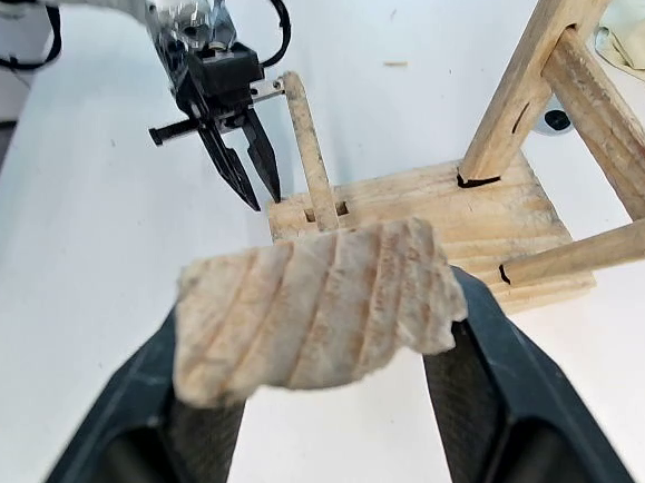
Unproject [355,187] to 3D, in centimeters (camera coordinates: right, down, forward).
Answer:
(3.0, -4.7, 29.9)

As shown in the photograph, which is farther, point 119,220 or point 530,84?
point 119,220

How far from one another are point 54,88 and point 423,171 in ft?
1.380

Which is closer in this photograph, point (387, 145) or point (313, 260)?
point (313, 260)

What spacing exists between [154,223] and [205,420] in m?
0.283

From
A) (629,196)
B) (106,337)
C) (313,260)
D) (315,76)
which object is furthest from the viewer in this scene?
(315,76)

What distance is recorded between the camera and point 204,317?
61mm

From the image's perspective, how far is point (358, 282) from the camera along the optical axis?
2.38 inches

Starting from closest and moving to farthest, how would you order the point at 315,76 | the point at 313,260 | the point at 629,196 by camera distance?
the point at 313,260, the point at 629,196, the point at 315,76

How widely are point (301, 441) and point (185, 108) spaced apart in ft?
0.882

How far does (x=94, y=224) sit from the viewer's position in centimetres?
31.6

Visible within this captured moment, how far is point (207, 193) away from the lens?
31.7 centimetres

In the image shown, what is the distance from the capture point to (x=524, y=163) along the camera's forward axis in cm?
29.4

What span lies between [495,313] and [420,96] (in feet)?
1.073

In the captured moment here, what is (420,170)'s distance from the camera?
0.987 feet

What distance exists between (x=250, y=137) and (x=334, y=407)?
0.723ft

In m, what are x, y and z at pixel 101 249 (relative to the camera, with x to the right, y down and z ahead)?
(-0.195, 0.008, 0.303)

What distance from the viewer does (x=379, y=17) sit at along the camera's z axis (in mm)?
398

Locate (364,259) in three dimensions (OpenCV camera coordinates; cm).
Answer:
(0.8, 0.3, 6.3)

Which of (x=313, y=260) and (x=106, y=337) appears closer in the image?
(x=313, y=260)

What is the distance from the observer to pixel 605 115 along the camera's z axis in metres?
0.164

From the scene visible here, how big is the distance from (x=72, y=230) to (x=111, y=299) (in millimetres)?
85

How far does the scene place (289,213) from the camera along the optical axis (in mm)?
286
